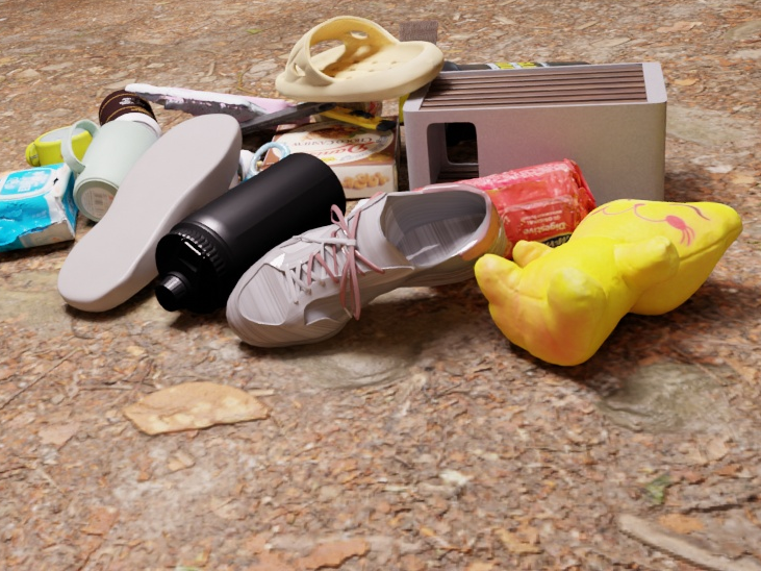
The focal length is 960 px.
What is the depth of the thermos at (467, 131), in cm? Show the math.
Opposite edges: (400, 120), (586, 63)
Real span parallel to the image plane ≈ 21.8 cm
Apparent span = √((586 - 400)² + (120 - 63)²) = 195 px
Distance from the camera = focal length · real span / apparent span = 960 · 21.8 / 195 = 107.3 cm
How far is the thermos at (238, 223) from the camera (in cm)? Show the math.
Opposite edges: (157, 300), (329, 166)
Real span parallel to the image plane ≈ 19.7 cm
Apparent span = √((329 - 157)² + (300 - 166)²) = 218 px
Distance from the camera = focal length · real span / apparent span = 960 · 19.7 / 218 = 86.8 cm
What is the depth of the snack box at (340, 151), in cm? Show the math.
Opposite edges: (273, 138), (397, 138)
Real span parallel to the image plane ≈ 13.8 cm
Apparent span = 397 - 273 = 124 px
Distance from the camera = focal length · real span / apparent span = 960 · 13.8 / 124 = 106.8 cm
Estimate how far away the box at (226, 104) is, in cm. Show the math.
Opposite edges: (124, 89), (320, 111)
Real span parallel to the image plane ≈ 24.5 cm
Apparent span = √((320 - 124)² + (111 - 89)²) = 197 px
Distance from the camera = focal length · real span / apparent span = 960 · 24.5 / 197 = 119.4 cm
